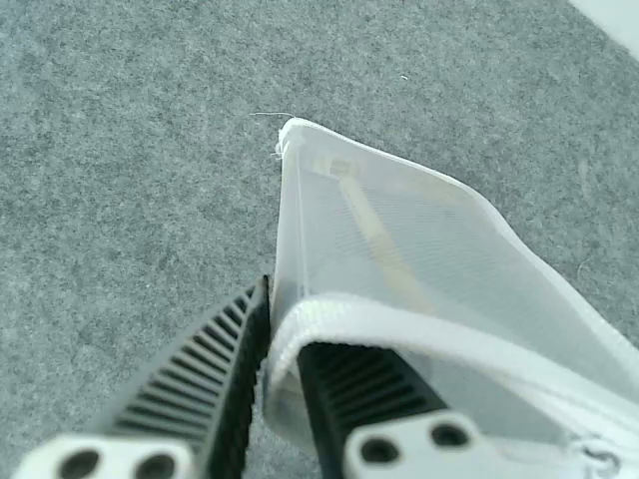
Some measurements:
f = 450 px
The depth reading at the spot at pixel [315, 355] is 0.101 m.
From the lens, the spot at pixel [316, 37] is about 0.298 m away.
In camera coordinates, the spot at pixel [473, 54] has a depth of 0.322 m.
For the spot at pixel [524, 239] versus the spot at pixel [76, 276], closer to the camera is the spot at pixel [76, 276].
